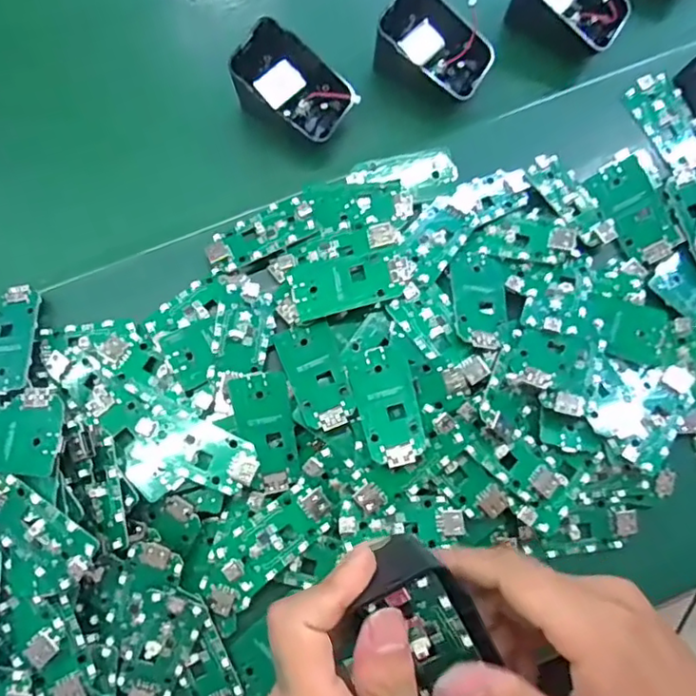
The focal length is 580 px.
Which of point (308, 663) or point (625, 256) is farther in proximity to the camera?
point (625, 256)

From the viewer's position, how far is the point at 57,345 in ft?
1.037

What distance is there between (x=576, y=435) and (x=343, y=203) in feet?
0.599

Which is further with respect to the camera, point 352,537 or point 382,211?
point 382,211

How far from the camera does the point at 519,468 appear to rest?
1.013ft

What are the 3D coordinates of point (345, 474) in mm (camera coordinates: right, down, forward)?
(-2, 67, 303)

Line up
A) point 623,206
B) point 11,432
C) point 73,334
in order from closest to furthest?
point 11,432 → point 73,334 → point 623,206

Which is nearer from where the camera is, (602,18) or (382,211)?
(382,211)

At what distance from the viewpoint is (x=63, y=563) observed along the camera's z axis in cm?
26.1

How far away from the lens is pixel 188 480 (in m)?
0.287

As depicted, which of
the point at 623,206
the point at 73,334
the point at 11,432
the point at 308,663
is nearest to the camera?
the point at 308,663

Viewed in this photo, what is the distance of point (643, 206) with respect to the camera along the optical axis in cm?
36.2

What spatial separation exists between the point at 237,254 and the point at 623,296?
0.223 metres

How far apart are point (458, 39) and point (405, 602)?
32.9 centimetres

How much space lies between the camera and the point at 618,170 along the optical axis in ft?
1.196

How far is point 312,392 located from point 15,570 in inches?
6.74

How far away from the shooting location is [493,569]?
0.228m

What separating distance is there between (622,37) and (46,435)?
1.419 feet

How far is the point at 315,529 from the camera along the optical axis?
296 mm

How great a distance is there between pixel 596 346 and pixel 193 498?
23.4 centimetres

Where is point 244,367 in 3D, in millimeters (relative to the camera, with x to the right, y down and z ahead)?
(-57, 11, 314)

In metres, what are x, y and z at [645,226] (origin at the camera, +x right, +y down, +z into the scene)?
(0.175, -0.071, 0.362)

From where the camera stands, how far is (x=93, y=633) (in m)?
0.285
